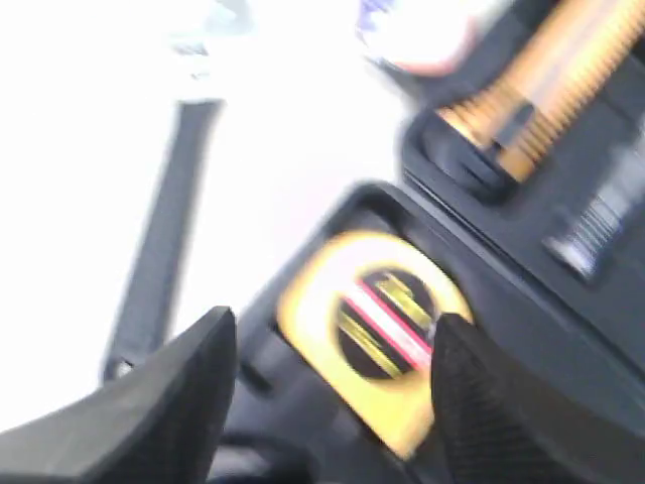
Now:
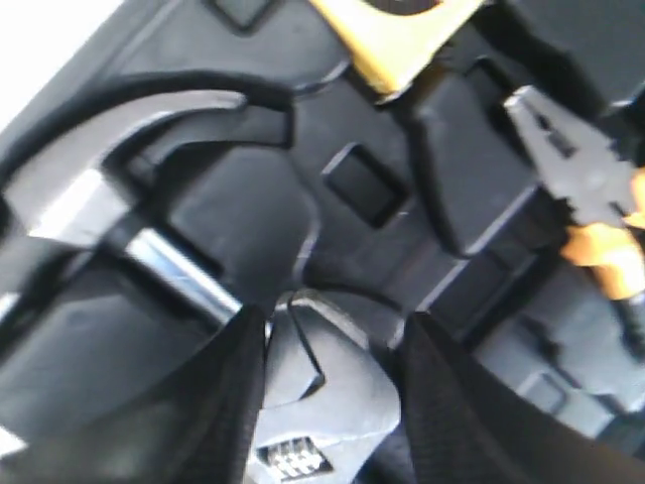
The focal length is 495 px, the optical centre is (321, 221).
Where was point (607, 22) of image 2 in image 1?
[581, 382]
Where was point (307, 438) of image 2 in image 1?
out of view
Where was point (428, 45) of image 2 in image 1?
[414, 403]
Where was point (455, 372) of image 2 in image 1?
on the gripper
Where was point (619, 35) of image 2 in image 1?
[595, 393]
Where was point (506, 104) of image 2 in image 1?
hidden
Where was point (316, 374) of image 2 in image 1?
out of view
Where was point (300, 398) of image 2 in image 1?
out of view
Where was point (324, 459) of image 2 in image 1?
out of view
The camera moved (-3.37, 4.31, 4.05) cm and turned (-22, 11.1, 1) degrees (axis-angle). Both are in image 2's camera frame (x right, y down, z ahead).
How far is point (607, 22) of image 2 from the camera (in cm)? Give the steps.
Same point in image 1: (581, 382)
Lens distortion: small
Without the rotation = (581, 382) rotated by (22, -11.1, -1) degrees = (461, 178)
Parallax in y = 178 - 22 = 156 px
Pixels from centre = 178 - 221 = -43 px
Depth = (focal length · move down - pixels from centre · move ahead) / parallax = (495 · 4.31 - (-43) · 4.05) / 156 = (2133.45 - (-174.15)) / 156 = 2307.6 / 156 = 14.8 cm
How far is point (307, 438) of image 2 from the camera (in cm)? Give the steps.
Same point in image 1: out of view, so can't triangulate
Estimated depth ≈ 11.6 cm
